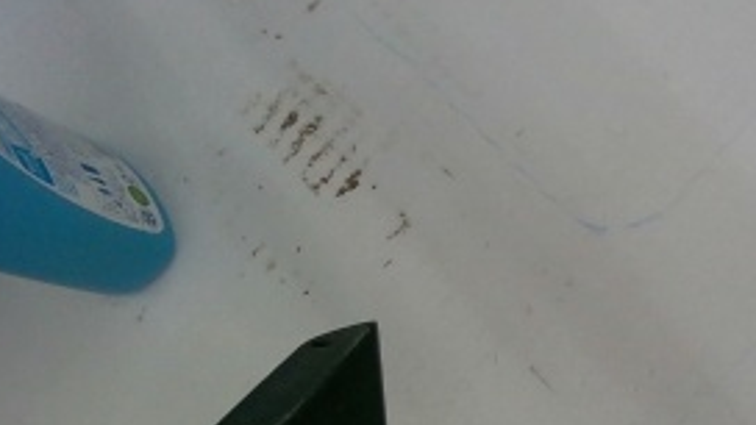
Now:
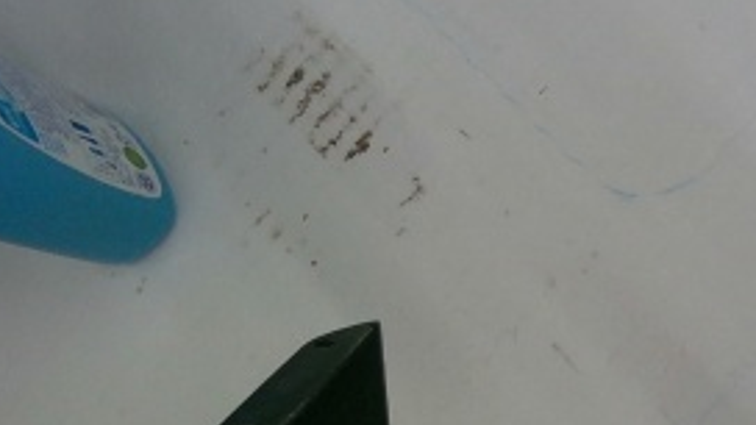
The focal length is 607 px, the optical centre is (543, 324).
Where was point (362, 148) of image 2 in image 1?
[352, 186]
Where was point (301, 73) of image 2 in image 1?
[295, 116]
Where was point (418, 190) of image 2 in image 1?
[404, 224]
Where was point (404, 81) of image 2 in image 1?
[391, 124]
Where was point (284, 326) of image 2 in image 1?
[278, 352]
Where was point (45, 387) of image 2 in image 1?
[47, 412]
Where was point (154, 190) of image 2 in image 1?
[156, 225]
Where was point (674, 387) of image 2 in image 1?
[643, 406]
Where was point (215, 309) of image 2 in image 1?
[212, 337]
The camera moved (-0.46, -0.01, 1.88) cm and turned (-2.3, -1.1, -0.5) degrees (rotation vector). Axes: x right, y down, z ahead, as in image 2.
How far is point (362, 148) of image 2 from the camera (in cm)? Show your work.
Same point in image 1: (352, 186)
Lens distortion: small
Without the rotation = (352, 186) rotated by (2.3, 1.1, 0.5) degrees = (364, 159)
Parallax in y = 159 - 148 = 11 px
Pixels from centre = 159 - 324 = -165 px
Depth = (focal length × move down - pixels from centre × move ahead) / parallax = (607 × (-0.01) - (-165) × 1.88) / 11 = (-6.07 - (-310.2)) / 11 = 304.13 / 11 = 27.6 cm
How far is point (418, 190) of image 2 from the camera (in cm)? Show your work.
Same point in image 1: (404, 224)
Lens distortion: small
Without the rotation = (404, 224) rotated by (2.3, 1.1, 0.5) degrees = (416, 198)
Parallax in y = 198 - 190 = 8 px, too small to triangulate
Depth ≈ 26.6 cm
